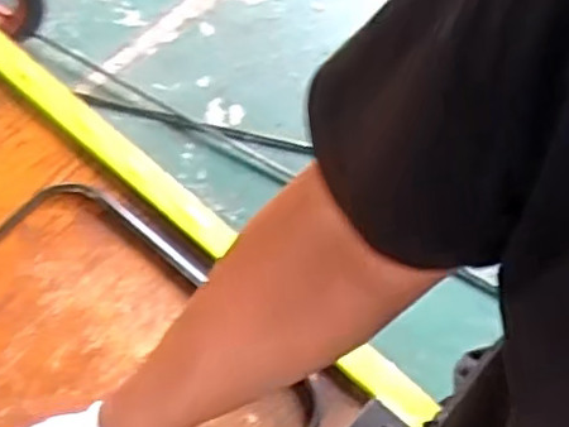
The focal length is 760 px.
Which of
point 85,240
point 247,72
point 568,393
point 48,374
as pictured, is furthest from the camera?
point 247,72

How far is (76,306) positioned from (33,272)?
56mm

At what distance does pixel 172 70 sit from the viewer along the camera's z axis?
1.832m

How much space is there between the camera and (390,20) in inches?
15.68

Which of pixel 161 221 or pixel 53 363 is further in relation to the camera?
pixel 161 221

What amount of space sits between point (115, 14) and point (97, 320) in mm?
1365

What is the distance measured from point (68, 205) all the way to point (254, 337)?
34.6cm

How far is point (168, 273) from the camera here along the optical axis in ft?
2.349

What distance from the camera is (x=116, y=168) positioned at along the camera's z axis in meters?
0.763

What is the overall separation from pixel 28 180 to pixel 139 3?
128.1cm

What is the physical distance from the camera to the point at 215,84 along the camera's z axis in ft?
5.976

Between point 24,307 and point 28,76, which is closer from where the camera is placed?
point 24,307

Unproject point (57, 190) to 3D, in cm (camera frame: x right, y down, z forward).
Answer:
(-22.5, -2.5, 74.3)

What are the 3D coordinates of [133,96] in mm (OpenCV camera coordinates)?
(-352, -269, 1781)

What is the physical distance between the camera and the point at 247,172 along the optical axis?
1710 mm

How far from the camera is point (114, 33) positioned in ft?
6.145

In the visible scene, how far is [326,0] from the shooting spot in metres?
1.973

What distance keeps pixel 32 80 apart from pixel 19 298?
23.4 centimetres

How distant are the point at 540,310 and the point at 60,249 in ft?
1.788

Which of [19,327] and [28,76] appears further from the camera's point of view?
[28,76]

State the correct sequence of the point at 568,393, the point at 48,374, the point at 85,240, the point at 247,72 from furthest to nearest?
the point at 247,72 → the point at 85,240 → the point at 48,374 → the point at 568,393

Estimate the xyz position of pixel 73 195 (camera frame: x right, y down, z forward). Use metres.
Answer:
(-0.209, -0.020, 0.744)

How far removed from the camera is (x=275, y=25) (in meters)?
1.944
